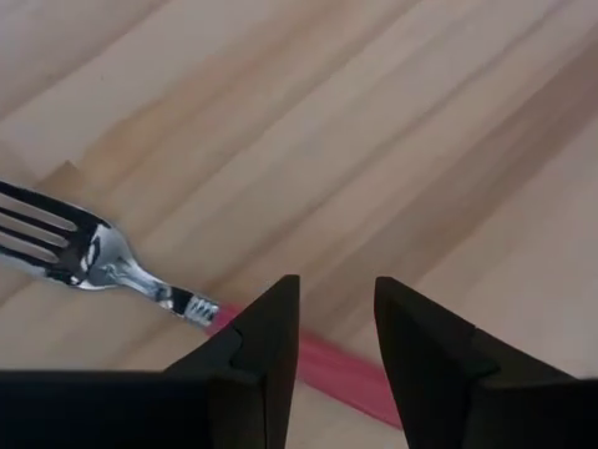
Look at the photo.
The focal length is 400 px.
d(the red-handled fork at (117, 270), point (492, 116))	160 millimetres
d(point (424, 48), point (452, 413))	145 millimetres
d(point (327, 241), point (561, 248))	108 millimetres
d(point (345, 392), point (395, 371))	72 millimetres
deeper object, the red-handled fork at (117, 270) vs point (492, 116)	point (492, 116)
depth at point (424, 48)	163 millimetres
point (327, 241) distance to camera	156 millimetres
